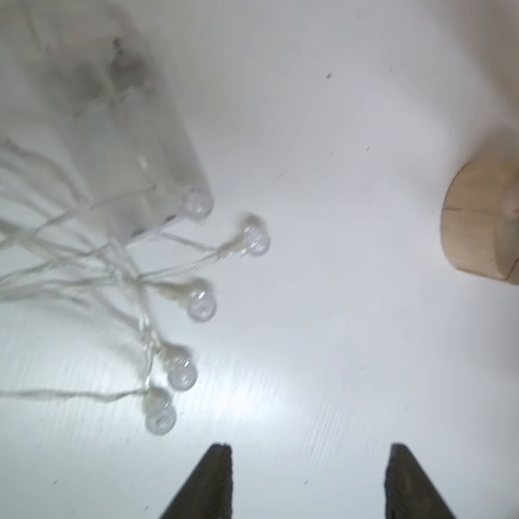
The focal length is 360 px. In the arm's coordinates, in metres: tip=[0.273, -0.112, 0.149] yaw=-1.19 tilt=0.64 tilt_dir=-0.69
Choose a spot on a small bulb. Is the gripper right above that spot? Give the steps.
Small bulb: pixel (159, 420)
Spot straight below the gripper: (183, 317)
Offset right in the picture ≈ -0.017 m
Offset up in the picture ≈ -0.057 m
Picture right, in the arm's axes = (cos(yaw), sin(yaw)) = (cos(-1.19), sin(-1.19)) = (0.372, -0.928)
Picture up, in the arm's axes = (-sin(yaw), cos(yaw)) = (0.928, 0.372)
Move = offset right × picture right + offset up × picture up = -0.017 × (0.372, -0.928) + (-0.057) × (0.928, 0.372) = (-0.059, -0.005) m
Target = tip + move = (0.273, -0.112) + (-0.059, -0.005) = (0.214, -0.117) m
Distance to move = √((-0.059)² + (-0.005)²) = 0.059 m
Lined up (within 0.02 m)? 0.059 ≥ 0.02, so no
